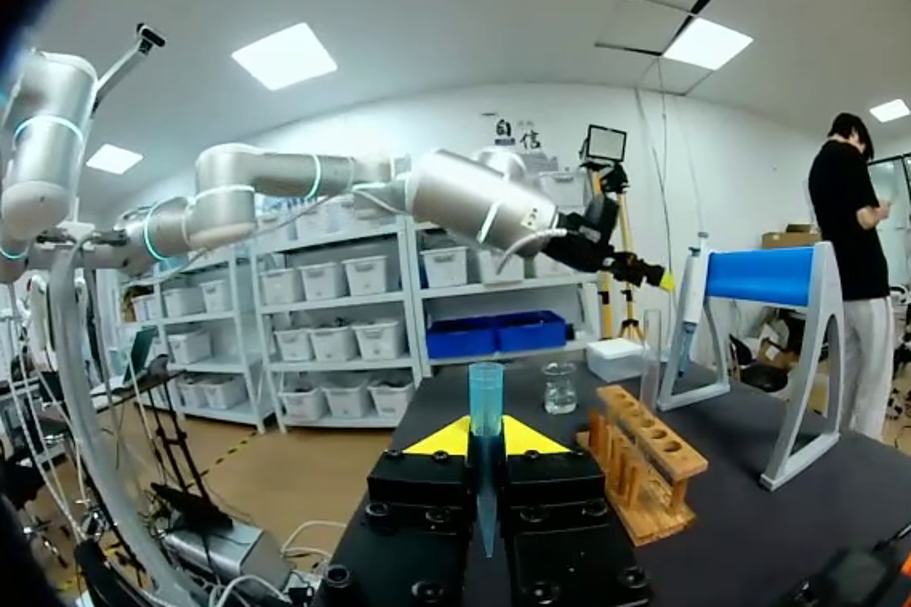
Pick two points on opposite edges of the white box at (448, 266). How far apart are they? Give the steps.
True span ≈ 23.7 cm
Edge pixels: (426, 269), (464, 265)
Apparent span = sqrt((464 - 426)^2 + (269 - 265)^2) = 38 px
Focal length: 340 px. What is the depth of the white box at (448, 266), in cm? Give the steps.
Depth = focal length * true span / apparent span = 340 * 23.7 / 38 = 212.1 cm
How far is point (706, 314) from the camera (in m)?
0.52
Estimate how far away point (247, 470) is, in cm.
150.6
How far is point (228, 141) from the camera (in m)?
2.40
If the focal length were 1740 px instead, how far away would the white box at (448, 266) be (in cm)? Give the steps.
Depth = focal length * true span / apparent span = 1740 * 23.7 / 38 = 1085.2 cm
